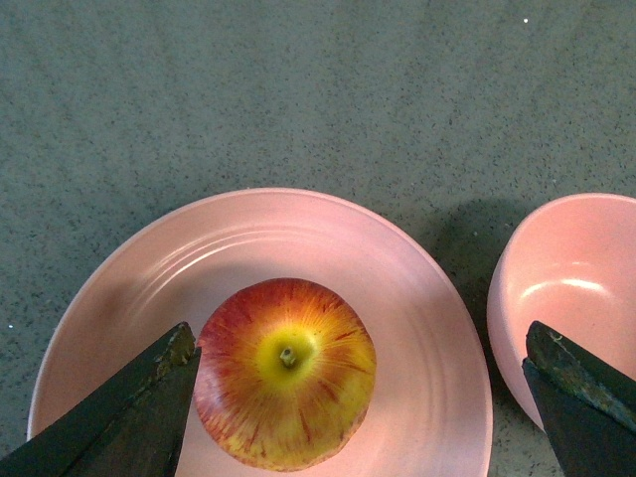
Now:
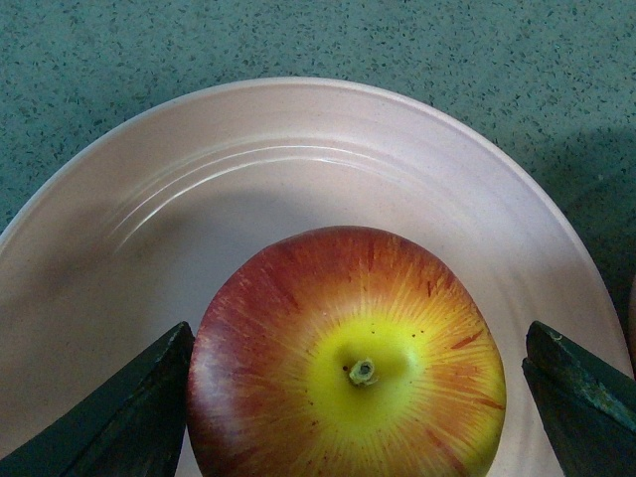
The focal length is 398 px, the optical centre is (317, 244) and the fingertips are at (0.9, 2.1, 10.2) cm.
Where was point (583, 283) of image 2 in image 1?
[453, 307]
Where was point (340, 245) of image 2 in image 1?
[275, 288]
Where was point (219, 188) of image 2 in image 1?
[209, 263]
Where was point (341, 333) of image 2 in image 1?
[275, 334]
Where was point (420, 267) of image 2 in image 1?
[320, 297]
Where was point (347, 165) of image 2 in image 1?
[295, 241]
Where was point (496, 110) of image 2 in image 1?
[399, 194]
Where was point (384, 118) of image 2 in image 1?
[316, 209]
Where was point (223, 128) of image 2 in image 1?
[209, 224]
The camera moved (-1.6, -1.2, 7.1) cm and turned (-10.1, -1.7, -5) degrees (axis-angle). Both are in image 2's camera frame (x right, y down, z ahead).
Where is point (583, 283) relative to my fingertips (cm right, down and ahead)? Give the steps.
Match in image 1: (453, 307)
Lens distortion: small
Without the rotation = (453, 307) rotated by (10.1, 1.7, 5) degrees = (461, 249)
Disparity in x = 461 - 583 = -122 px
Pixels from centre = 461 - 317 = 144 px
Depth = (focal length · move right - pixels from centre · move ahead) / disparity = (398 · (-1.6) - 144 · 7.1) / (-122) = (-636.8 - 1022.4) / (-122) = -1659.2 / (-122) = 13.6 cm
Right of the camera = (x - centre x) · depth / focal length = (583 - 317) · 13.6 / 398 = 9.1 cm
Down from the camera = (y - centre y) · depth / focal length = (283 - 244) · 13.6 / 398 = 1.3 cm
From the fingertips = (right, down, depth) - fingertips = (9.1, 1.3, 13.6) - (0.9, 2.1, 10.2) = (8.2, -0.8, 3.4) cm
Between the fingers? no
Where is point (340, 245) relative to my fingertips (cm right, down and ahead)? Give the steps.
Match in image 1: (275, 288)
Lens distortion: small
Without the rotation = (275, 288) rotated by (10.1, 1.7, 5) degrees = (286, 214)
Disparity in x = 286 - 340 = -54 px
Pixels from centre = 286 - 317 = -31 px
Depth = (focal length · move right - pixels from centre · move ahead) / disparity = (398 · (-1.6) - (-31) · 7.1) / (-54) = (-636.8 - (-220.1)) / (-54) = -416.7 / (-54) = 7.7 cm
Right of the camera = (x - centre x) · depth / focal length = (340 - 317) · 7.7 / 398 = 0.4 cm
Down from the camera = (y - centre y) · depth / focal length = (245 - 244) · 7.7 / 398 = 0.0 cm
From the fingertips = (right, down, depth) - fingertips = (0.4, 0.0, 7.7) - (0.9, 2.1, 10.2) = (-0.5, -2.1, -2.5) cm
Between the fingers? no
